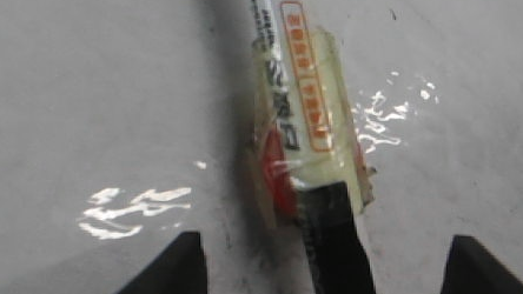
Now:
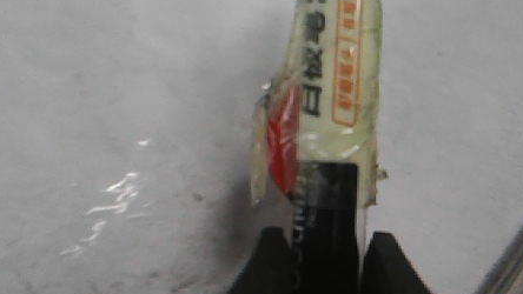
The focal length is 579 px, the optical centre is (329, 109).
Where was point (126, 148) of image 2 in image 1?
hidden
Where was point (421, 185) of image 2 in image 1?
out of view
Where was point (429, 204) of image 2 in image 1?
out of view
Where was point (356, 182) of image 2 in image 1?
moved
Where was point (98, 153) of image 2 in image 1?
hidden
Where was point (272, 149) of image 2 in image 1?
moved
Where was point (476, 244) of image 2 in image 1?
out of view
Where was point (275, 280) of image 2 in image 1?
on the gripper
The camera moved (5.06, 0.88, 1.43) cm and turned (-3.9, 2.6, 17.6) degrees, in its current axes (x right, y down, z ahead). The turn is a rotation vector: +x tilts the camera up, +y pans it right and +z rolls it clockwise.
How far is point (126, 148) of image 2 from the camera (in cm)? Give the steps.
In image 1: hidden, so can't triangulate
Depth ≈ 13.9 cm
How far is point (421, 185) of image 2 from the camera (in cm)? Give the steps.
In image 1: out of view, so can't triangulate
Depth ≈ 18.9 cm
